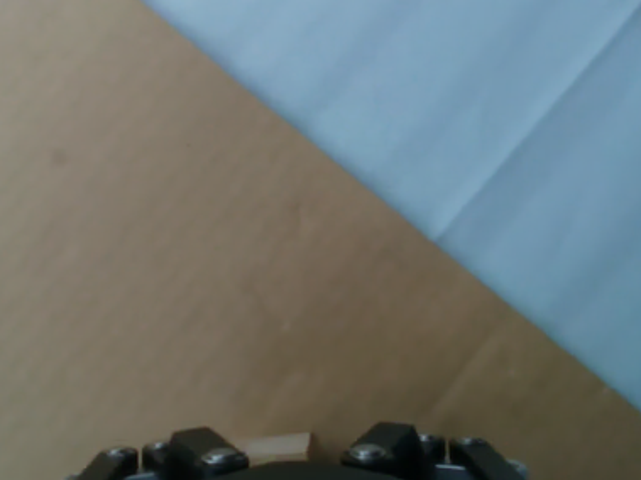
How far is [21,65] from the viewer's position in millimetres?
285

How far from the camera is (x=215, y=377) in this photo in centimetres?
27.6

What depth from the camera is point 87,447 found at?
0.910ft

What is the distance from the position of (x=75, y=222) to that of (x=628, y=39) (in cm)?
21.2

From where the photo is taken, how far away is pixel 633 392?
0.891ft

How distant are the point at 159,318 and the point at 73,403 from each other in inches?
1.73

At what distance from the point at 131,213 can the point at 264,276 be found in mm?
55

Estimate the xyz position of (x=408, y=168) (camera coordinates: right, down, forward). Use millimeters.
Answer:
(32, -26, 280)

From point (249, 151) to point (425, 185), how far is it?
6.6 centimetres

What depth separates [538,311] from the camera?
0.902ft

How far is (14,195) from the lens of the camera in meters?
0.283

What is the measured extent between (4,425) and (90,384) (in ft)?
0.115

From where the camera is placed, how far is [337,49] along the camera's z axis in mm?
284

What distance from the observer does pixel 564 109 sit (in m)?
0.278

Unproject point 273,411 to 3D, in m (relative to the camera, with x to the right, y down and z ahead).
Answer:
(-0.017, 0.061, 0.274)

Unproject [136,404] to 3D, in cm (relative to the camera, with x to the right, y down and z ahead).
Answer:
(-6.7, 6.0, 27.7)

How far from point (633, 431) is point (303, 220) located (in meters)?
0.135

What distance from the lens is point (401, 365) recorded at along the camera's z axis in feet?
0.894
